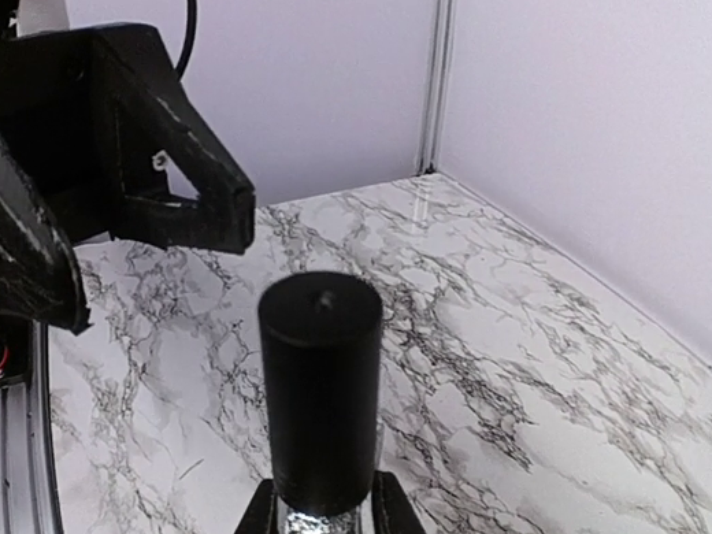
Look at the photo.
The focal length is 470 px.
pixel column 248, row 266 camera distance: 604 mm.
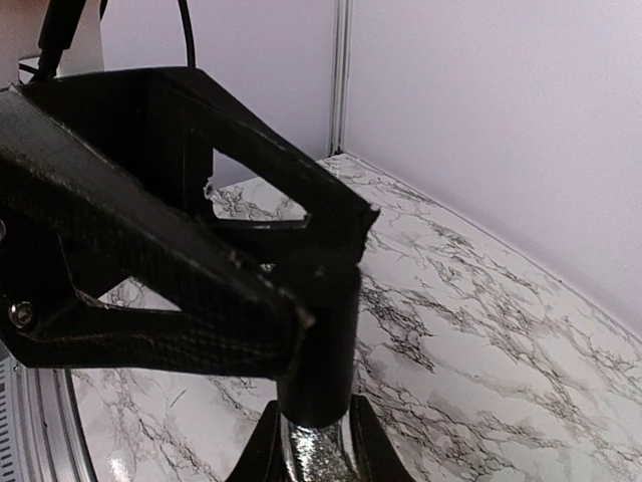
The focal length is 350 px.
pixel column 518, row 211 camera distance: 568 mm.
